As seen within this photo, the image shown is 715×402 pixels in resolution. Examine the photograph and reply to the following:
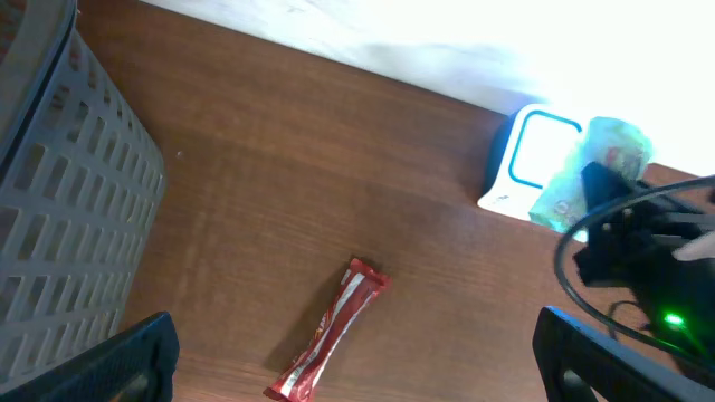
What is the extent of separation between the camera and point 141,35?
1.534 ft

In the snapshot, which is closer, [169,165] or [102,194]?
[102,194]

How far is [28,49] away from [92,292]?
0.22m

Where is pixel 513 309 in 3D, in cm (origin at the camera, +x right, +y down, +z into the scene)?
(19.8, 13.7, 46.3)

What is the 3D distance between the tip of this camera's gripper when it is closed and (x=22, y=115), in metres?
0.18

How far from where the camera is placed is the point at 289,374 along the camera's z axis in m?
0.41

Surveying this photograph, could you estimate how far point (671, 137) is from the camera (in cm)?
46.9

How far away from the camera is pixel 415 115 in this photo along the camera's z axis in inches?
19.68

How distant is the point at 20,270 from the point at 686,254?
426 mm

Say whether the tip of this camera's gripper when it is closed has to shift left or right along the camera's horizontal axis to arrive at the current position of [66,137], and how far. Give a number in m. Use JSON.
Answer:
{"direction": "left", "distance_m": 0.181}

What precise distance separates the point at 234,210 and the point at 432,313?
274 millimetres

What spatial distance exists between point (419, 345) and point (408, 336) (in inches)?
0.68

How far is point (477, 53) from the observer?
0.42 m

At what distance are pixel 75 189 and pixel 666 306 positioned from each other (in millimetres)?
411

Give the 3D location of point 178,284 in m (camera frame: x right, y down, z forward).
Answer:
(-0.207, 0.093, 0.413)

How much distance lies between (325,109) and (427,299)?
27.8cm

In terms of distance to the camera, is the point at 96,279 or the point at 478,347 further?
the point at 478,347

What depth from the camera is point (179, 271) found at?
0.42 metres

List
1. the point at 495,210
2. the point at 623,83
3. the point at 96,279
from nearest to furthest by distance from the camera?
the point at 96,279
the point at 623,83
the point at 495,210

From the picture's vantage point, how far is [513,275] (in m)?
0.47

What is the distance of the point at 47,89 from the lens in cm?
18.0

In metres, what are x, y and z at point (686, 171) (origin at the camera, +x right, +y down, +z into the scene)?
(0.490, -0.047, 0.536)

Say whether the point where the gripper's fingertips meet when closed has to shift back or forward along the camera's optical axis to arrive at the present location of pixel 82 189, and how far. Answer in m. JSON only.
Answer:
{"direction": "forward", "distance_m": 0.159}

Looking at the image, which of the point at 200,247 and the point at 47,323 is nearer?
the point at 47,323

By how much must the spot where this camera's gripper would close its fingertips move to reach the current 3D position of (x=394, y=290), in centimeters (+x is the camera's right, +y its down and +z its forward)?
(4.6, 7.5, 35.2)

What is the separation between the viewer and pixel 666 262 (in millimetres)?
251

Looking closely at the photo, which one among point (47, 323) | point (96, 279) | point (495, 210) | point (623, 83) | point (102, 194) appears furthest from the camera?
point (495, 210)
